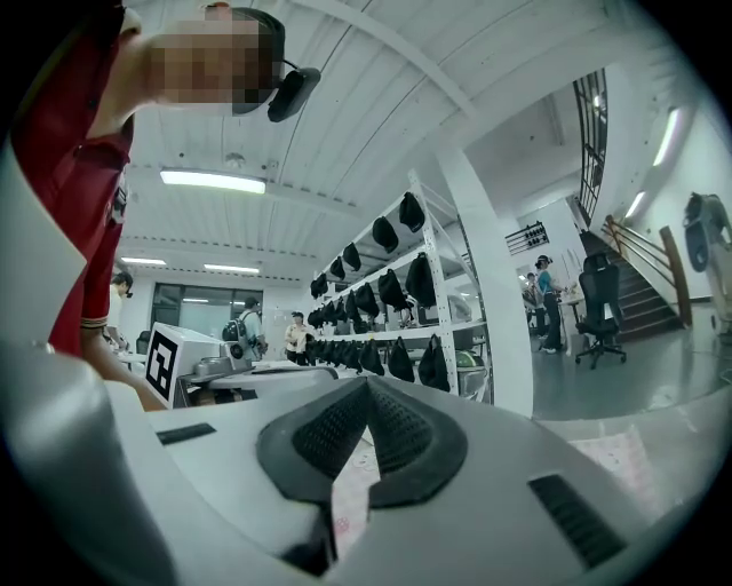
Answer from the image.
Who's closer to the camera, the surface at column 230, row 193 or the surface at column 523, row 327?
the surface at column 523, row 327
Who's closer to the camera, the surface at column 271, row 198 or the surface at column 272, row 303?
the surface at column 271, row 198
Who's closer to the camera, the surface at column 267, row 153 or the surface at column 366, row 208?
the surface at column 267, row 153
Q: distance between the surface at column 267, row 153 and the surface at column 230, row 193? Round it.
0.9 metres
